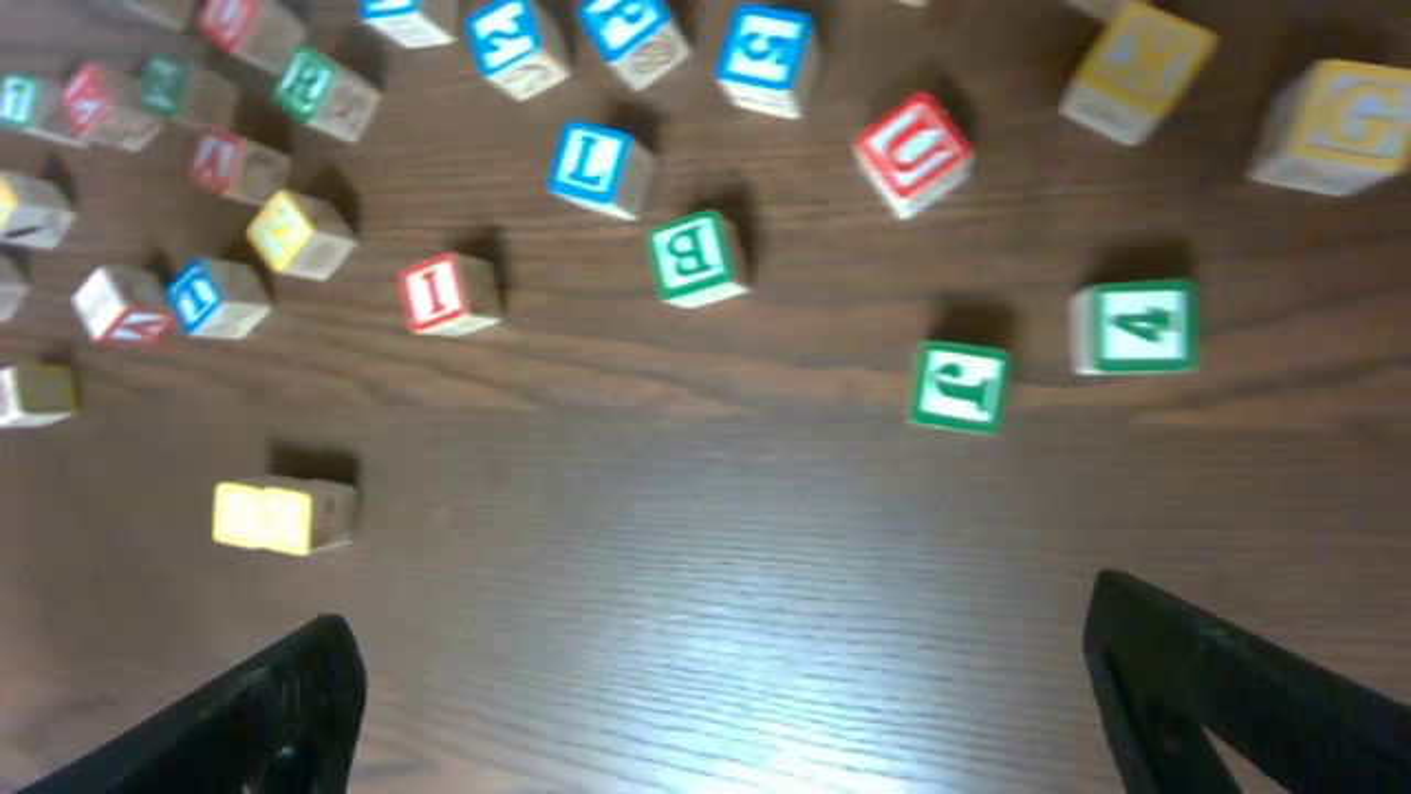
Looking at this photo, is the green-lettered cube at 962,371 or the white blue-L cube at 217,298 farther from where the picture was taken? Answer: white blue-L cube
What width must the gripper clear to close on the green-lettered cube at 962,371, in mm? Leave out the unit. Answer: 30
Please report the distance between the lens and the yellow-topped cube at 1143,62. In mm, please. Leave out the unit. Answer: 233
